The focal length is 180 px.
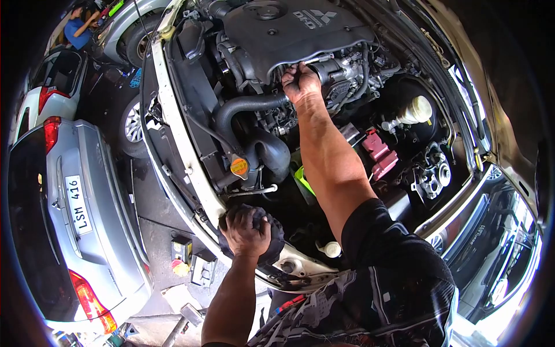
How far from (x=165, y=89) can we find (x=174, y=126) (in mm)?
169

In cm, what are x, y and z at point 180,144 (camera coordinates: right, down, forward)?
(-29.0, -11.1, 46.3)

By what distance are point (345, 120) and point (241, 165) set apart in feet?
2.444

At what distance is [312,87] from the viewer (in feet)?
1.190

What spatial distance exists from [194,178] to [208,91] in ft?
0.870

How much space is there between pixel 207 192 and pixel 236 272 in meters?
0.226

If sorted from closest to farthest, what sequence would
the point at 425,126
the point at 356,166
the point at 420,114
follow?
the point at 356,166, the point at 420,114, the point at 425,126

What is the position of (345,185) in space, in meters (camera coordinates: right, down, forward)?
(0.111, 0.007, 0.275)

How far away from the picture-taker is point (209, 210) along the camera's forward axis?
0.461 meters

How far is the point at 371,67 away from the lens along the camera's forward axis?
16.24 inches

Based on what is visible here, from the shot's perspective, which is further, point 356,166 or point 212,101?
point 212,101

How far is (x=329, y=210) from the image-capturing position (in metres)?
0.288

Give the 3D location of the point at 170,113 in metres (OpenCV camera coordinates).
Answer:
(-0.347, -0.219, 0.468)

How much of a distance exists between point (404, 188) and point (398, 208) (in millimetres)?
72

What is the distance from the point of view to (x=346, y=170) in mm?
289

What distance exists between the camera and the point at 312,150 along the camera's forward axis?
1.060ft

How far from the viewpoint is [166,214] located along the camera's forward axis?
1603mm

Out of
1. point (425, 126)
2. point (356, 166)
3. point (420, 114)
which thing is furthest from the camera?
point (425, 126)

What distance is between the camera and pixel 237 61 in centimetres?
42.8

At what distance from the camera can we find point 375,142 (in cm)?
40.7

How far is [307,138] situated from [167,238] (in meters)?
1.908
